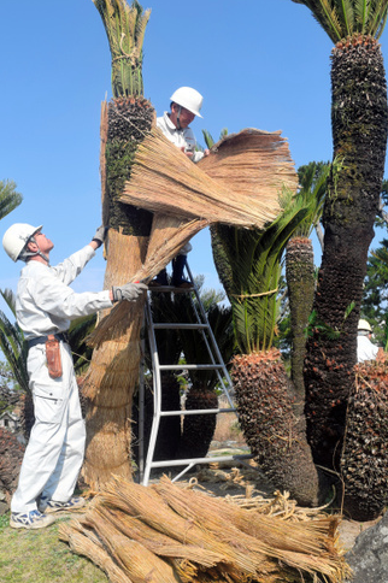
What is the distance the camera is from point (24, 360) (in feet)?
22.1

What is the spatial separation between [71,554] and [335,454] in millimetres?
2072

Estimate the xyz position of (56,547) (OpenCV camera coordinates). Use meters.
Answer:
(-0.99, 1.84, 4.19)

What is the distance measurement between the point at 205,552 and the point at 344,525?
1.54m

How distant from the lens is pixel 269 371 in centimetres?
452

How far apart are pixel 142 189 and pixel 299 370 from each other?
265 centimetres

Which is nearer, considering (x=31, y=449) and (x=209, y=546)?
(x=209, y=546)

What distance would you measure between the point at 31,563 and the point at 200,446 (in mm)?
2640

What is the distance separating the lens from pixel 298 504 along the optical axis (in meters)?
4.62

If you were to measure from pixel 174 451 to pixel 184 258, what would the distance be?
2148 millimetres

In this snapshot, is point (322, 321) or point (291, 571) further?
point (322, 321)

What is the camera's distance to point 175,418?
651 centimetres

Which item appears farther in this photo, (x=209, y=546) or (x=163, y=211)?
(x=163, y=211)

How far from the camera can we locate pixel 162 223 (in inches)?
199

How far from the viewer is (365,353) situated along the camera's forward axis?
7240 mm

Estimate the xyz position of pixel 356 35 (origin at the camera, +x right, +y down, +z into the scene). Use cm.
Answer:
(121, -191, 456)

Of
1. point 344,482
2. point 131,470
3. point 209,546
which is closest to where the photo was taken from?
point 209,546

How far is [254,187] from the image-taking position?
490 centimetres

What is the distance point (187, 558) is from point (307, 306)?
4.48 metres

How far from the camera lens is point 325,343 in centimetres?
448

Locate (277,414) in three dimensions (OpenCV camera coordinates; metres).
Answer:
(0.63, 0.93, 4.46)

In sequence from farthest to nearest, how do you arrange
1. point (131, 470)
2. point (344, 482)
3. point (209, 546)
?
1. point (131, 470)
2. point (344, 482)
3. point (209, 546)

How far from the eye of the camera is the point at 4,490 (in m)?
5.49
